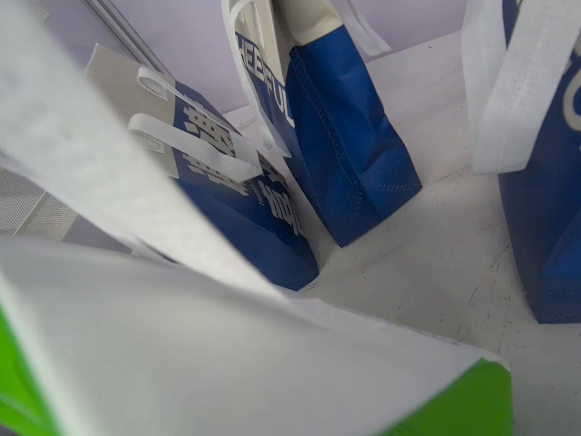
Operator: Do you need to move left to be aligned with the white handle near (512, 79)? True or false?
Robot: False.
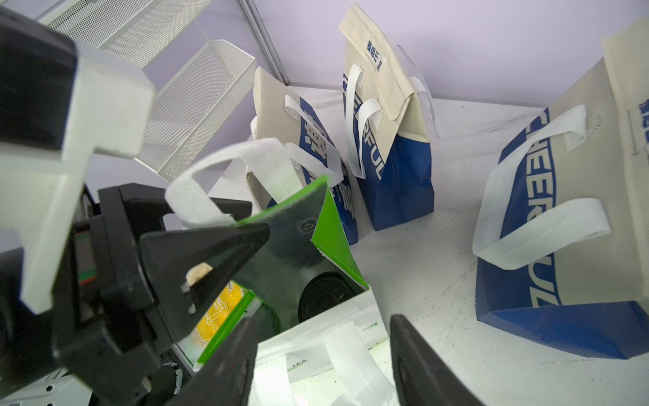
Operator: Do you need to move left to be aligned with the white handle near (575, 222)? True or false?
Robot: False.
